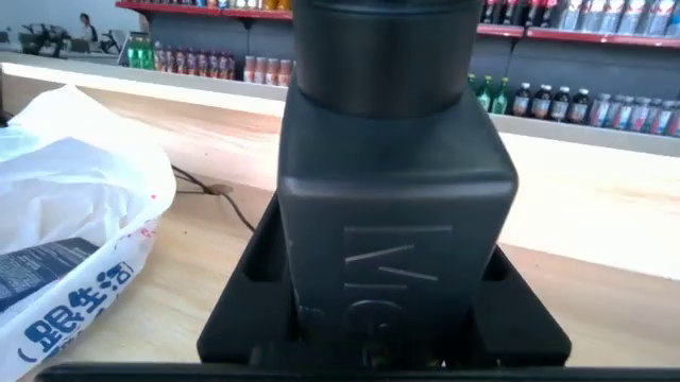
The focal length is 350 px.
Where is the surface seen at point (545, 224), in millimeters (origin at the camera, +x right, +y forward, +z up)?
(255, 430, -40)

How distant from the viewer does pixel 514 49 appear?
1700 mm

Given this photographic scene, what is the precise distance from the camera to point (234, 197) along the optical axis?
0.540 metres

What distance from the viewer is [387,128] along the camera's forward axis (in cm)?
6.1

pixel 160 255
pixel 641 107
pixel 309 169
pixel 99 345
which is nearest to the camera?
pixel 309 169

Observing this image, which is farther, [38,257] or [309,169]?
[38,257]

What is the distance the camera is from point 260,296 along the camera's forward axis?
0.250 ft

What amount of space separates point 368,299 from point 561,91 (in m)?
1.873

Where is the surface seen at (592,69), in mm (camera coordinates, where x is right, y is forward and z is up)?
(1192, 1626, 582)

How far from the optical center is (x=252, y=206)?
516 mm

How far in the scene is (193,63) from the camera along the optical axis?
2.001m

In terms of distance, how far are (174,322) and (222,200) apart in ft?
0.822

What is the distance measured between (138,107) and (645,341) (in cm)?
71.8

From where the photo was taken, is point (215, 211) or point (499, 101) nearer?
point (215, 211)

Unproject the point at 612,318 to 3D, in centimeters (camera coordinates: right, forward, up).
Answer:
(26.7, 33.9, -12.4)

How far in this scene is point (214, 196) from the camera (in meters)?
0.535

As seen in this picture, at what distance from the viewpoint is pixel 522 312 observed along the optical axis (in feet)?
0.247

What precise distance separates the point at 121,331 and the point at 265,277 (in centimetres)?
27.7

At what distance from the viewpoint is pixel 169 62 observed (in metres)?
2.010

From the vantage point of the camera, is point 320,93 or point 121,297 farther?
point 121,297

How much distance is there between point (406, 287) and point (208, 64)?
2.218 meters

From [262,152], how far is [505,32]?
1467mm

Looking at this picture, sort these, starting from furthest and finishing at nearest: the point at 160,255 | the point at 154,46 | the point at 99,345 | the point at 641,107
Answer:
the point at 154,46 → the point at 641,107 → the point at 160,255 → the point at 99,345
